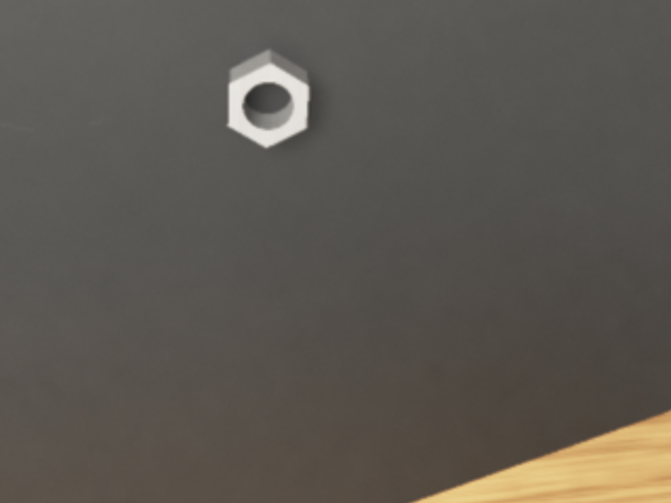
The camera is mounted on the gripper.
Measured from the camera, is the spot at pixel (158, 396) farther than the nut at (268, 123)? Yes
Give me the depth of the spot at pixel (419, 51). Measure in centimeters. About 23.6 centimeters.
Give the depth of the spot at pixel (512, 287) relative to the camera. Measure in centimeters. 26.6 centimeters or so.
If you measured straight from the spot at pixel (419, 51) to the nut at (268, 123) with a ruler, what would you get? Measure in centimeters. Somewhere around 3.5 centimeters.
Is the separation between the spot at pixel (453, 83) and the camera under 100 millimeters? No
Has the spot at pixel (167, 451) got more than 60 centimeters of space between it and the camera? No
